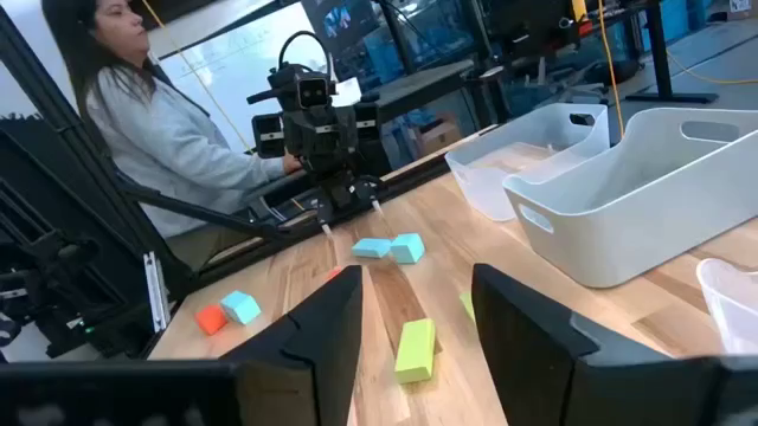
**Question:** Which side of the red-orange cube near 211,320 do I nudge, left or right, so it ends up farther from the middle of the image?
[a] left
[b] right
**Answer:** [b]

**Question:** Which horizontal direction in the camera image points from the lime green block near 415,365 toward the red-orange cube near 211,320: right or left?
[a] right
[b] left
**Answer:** [b]

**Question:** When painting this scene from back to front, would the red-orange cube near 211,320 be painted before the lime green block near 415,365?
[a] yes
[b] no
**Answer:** [a]

